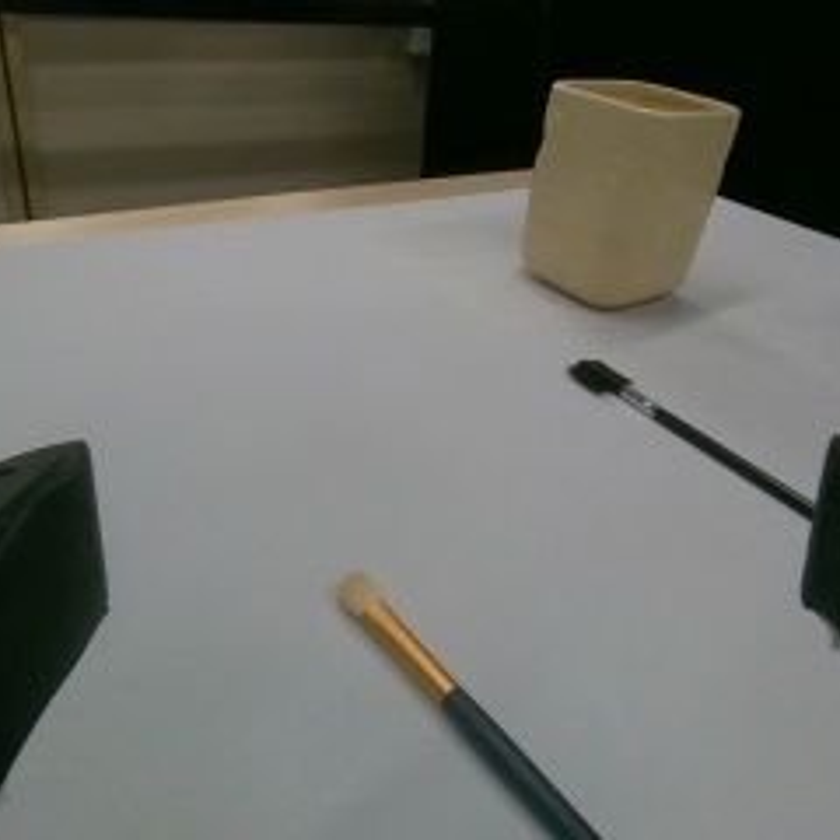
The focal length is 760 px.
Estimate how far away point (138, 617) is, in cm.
21.8
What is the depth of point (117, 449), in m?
0.284
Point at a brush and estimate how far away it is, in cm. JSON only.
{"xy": [505, 757], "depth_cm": 18.8}
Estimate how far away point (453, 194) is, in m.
0.674
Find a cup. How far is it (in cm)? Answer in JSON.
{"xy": [638, 134], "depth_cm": 38.1}
